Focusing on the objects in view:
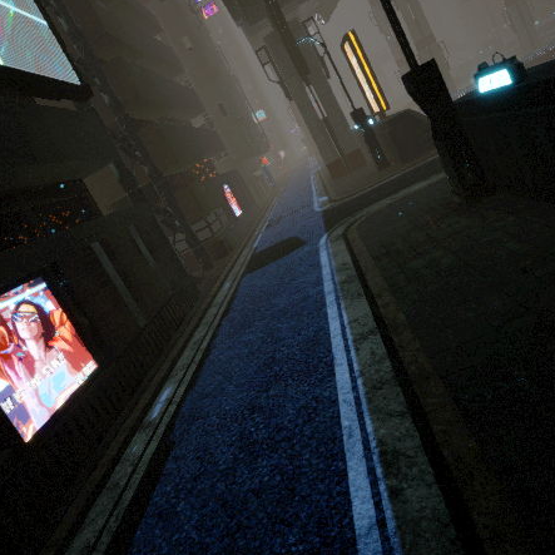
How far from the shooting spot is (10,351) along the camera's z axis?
5855 millimetres

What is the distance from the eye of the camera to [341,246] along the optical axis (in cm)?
1058

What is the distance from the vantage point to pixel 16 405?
5654 mm

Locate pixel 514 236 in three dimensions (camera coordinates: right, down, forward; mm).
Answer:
(3639, -675, 6366)

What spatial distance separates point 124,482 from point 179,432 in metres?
0.90

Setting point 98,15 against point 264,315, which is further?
point 98,15

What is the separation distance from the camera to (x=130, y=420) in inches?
278

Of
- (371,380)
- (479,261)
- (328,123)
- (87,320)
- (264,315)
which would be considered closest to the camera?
(371,380)

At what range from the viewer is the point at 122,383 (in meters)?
7.80

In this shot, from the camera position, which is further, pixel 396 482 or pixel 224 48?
pixel 224 48

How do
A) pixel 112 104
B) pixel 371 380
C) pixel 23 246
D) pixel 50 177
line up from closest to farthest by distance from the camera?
pixel 371 380 < pixel 23 246 < pixel 50 177 < pixel 112 104

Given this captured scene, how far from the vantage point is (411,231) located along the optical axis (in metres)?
8.89

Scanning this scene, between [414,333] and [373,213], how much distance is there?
23.8ft

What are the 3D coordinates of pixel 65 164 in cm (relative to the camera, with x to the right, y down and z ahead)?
(-516, -276, 924)

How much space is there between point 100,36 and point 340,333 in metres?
16.2

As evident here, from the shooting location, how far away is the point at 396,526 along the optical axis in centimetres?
319

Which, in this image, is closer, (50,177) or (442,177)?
(50,177)

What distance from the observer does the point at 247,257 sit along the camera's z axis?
15.4m

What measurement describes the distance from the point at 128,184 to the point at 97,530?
1054 centimetres

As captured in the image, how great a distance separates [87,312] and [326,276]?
16.2ft

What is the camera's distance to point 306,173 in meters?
41.7

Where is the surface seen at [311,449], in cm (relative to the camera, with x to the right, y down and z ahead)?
(33, 173, 434)

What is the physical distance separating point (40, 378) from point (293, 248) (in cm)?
830
